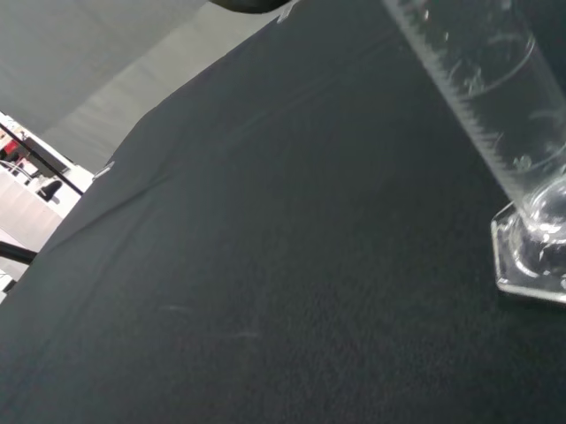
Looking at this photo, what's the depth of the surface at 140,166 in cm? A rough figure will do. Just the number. 69
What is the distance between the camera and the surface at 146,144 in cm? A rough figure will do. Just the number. 75
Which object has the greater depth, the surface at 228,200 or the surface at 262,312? surface at 228,200
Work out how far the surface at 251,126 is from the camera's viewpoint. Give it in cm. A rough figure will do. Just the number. 50
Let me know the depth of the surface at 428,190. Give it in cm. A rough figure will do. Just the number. 25
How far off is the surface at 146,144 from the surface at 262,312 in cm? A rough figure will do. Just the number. 53
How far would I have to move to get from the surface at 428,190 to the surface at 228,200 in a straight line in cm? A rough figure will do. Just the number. 19
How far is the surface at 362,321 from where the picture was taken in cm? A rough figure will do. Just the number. 22
